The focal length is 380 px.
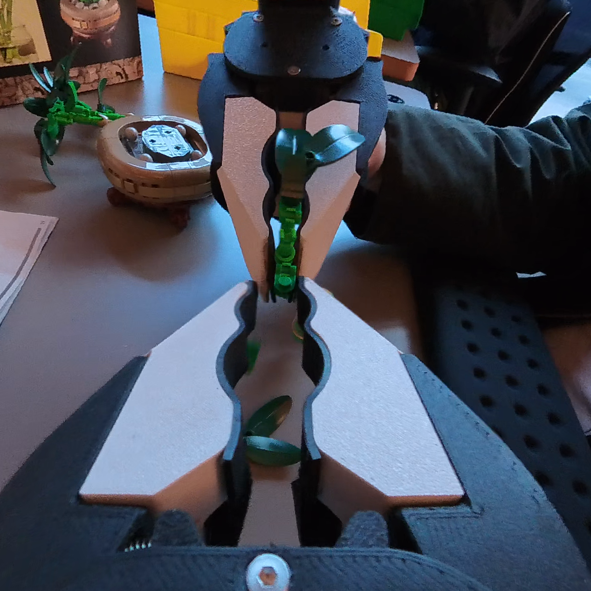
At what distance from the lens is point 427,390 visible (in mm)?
84

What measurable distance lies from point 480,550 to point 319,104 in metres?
0.20

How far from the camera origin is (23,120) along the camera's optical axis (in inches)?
14.70

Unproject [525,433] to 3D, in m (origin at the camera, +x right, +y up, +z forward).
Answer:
(0.140, -0.086, 0.231)

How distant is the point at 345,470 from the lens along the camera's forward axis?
0.07 meters

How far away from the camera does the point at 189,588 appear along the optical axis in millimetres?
46

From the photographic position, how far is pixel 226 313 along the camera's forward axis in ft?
0.36

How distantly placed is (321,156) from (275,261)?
0.144 ft

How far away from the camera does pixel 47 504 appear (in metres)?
0.06

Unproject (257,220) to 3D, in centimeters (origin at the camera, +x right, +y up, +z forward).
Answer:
(-1.6, 3.1, 15.9)

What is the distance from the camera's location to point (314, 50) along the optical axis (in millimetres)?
196

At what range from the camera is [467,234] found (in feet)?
1.06

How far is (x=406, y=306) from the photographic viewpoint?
12.48 inches

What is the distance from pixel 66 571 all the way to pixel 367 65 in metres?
0.23

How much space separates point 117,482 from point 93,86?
50.4 centimetres

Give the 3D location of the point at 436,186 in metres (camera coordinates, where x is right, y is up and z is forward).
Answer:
(0.108, 0.082, 0.301)

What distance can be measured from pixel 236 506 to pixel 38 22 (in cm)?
46.7
